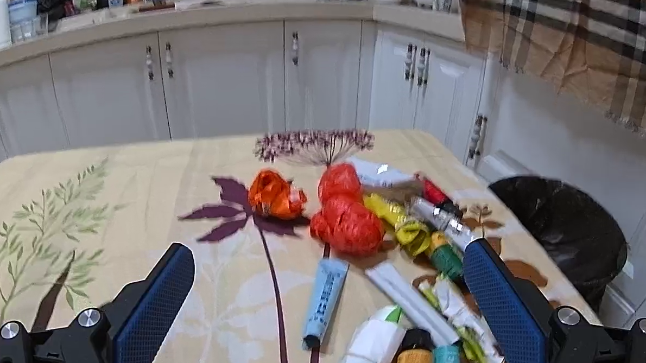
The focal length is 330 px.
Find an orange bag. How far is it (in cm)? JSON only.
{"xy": [272, 197], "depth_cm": 30.5}
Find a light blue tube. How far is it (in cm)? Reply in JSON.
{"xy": [329, 270], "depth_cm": 25.2}
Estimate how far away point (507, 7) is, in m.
0.56
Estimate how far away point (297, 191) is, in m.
0.31
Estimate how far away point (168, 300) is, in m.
0.09
